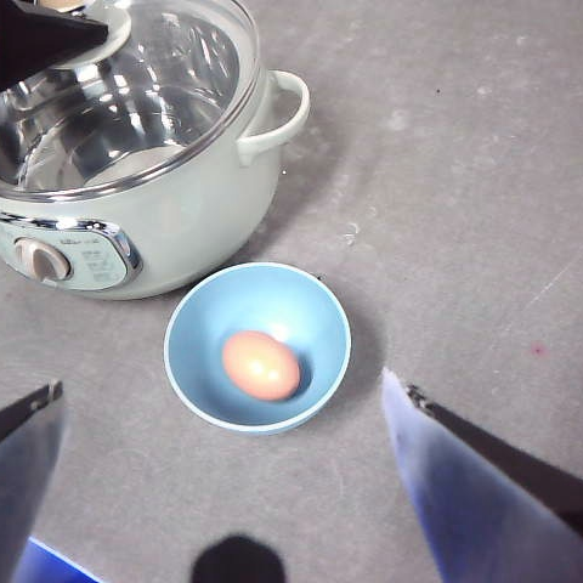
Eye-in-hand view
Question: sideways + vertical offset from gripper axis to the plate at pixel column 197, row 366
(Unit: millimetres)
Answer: To center the plate at pixel column 197, row 366 on the tool axis, the gripper moves 22 mm to the left and 115 mm down.

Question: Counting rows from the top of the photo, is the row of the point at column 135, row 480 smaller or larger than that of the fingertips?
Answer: The row number is larger for the point at column 135, row 480.

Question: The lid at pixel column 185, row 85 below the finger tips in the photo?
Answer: No.

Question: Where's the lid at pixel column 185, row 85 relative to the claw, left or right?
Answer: Left, I think.

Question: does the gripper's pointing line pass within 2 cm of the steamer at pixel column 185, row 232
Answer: No.

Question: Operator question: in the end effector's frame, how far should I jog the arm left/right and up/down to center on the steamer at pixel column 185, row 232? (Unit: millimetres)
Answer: Shift 30 mm to the left and 27 mm down.

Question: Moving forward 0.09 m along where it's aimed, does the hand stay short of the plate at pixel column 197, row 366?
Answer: Yes.

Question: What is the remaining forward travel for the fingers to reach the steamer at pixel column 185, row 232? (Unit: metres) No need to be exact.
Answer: About 0.25 m along the axis.

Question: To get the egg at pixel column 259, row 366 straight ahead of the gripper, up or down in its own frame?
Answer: To aim directly at the egg at pixel column 259, row 366, the end effector must shift, in its own frame, down.

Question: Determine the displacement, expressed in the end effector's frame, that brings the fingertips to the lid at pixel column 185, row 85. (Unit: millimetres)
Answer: In the gripper's own frame, the offset from the fingertips to the lid at pixel column 185, row 85 is 37 mm to the left, 65 mm up and 393 mm forward.

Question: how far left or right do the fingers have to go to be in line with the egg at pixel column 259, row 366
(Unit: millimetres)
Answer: Roughly 20 mm to the right.

